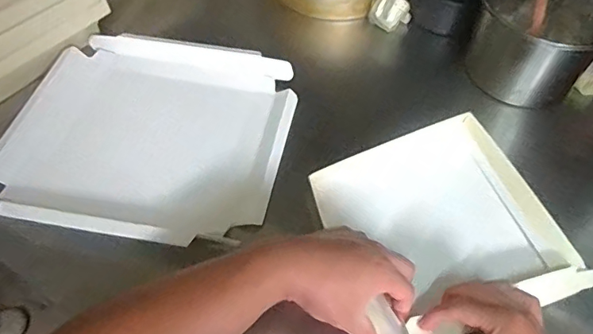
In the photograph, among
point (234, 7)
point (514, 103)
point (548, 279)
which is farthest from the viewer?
point (234, 7)

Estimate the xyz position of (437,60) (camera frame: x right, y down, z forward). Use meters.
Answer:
(0.242, -0.180, 0.794)

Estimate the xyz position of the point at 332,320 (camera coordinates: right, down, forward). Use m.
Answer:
(0.035, 0.142, 0.442)

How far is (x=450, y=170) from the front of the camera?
0.57m

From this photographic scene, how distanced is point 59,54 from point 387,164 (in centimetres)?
47.2

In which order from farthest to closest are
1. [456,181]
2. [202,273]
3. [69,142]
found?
1. [69,142]
2. [456,181]
3. [202,273]

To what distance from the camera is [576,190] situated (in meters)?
0.74

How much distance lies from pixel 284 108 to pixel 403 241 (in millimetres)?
239

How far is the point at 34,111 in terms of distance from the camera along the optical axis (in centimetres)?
63.6

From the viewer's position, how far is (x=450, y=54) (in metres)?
0.78

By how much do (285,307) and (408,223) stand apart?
17.2 cm

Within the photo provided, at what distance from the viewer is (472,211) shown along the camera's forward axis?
21.68 inches

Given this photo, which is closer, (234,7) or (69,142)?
(69,142)

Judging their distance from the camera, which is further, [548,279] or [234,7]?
[234,7]

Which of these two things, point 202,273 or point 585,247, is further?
point 585,247

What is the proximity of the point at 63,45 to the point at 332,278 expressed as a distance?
50.0 cm

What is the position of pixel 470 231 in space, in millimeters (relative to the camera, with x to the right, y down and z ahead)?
(204, 76, 544)

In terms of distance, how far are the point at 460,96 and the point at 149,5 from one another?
1.882 ft

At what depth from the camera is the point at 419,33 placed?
2.607 ft

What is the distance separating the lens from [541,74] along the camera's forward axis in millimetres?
664

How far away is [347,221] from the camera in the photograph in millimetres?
560

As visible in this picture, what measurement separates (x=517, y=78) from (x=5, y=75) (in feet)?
2.26

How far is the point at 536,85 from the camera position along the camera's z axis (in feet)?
2.22
